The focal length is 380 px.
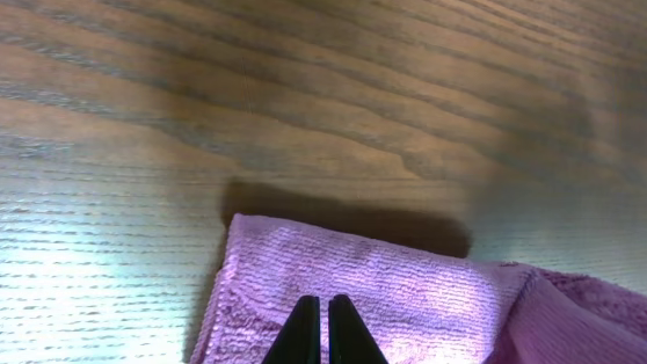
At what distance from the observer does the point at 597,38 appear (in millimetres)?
221

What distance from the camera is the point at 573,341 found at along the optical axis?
15.5 cm

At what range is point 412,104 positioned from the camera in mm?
181

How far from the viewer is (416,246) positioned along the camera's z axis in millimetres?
196

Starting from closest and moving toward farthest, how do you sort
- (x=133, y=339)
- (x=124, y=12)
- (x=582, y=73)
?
(x=124, y=12)
(x=133, y=339)
(x=582, y=73)

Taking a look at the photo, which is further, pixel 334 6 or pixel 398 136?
pixel 398 136

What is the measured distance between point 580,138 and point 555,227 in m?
0.06

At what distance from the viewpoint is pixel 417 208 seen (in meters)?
0.19

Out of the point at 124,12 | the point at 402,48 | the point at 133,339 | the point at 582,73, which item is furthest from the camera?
the point at 582,73

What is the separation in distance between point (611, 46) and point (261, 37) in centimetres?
21.5

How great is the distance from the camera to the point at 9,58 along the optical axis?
0.12 meters

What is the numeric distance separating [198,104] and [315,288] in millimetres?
85

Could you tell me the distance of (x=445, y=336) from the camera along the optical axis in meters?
0.17

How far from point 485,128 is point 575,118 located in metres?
0.07

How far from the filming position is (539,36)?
0.668ft

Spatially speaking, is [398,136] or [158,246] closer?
[158,246]

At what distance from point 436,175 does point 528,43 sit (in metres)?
0.09

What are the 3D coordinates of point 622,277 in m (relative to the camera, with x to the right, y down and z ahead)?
(0.216, 0.069, 0.273)

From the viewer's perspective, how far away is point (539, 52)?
20.6 cm

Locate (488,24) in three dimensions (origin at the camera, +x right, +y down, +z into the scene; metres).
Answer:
(0.083, -0.079, 0.189)

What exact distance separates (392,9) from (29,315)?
0.19 meters

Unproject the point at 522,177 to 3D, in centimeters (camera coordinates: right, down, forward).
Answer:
(11.4, -0.2, 21.7)

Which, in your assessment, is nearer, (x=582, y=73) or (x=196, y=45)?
(x=196, y=45)
